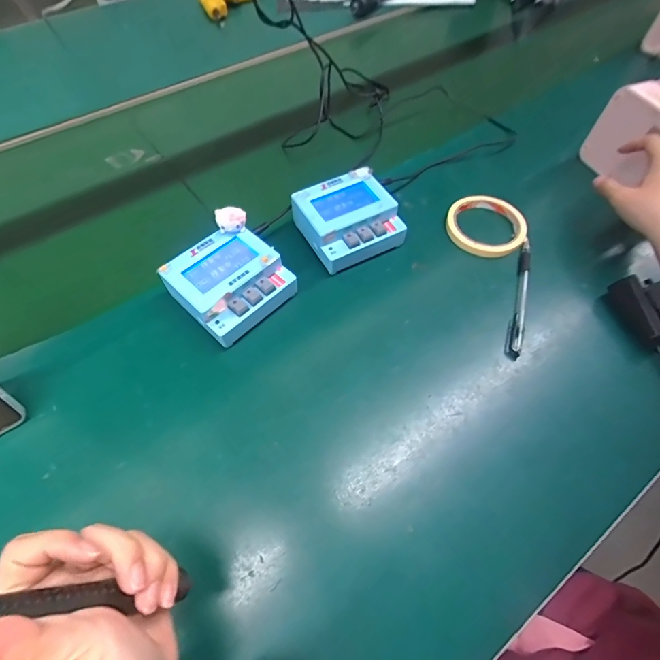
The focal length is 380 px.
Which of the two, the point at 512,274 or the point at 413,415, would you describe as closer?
the point at 413,415

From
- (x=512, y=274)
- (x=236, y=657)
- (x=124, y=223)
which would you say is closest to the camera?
(x=236, y=657)

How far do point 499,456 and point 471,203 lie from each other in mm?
314

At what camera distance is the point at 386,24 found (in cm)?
85.2

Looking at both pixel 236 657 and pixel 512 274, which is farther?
pixel 512 274

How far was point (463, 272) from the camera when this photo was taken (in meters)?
0.443

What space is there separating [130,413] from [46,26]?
975mm

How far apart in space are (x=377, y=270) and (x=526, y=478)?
10.06 inches

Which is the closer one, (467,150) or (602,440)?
(602,440)

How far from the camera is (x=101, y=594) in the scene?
0.660 ft

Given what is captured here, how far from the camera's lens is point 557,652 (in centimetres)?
34.5

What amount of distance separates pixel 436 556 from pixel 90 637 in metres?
0.239

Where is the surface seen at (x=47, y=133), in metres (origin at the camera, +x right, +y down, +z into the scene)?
(-0.433, -0.302, 0.591)

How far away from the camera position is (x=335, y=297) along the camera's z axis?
0.419 metres

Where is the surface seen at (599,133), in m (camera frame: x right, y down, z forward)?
(0.401, -0.293, 0.574)

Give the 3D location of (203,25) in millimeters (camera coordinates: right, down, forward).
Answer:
(-268, -646, 816)

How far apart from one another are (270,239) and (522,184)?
0.389 metres

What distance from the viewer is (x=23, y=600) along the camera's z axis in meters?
0.177

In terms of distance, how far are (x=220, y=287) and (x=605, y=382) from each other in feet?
1.270

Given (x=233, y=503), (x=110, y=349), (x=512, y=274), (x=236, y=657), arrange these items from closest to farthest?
(x=236, y=657), (x=233, y=503), (x=110, y=349), (x=512, y=274)

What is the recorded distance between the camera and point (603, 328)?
405 millimetres

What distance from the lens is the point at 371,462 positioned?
33.9cm

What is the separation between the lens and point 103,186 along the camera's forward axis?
566 mm
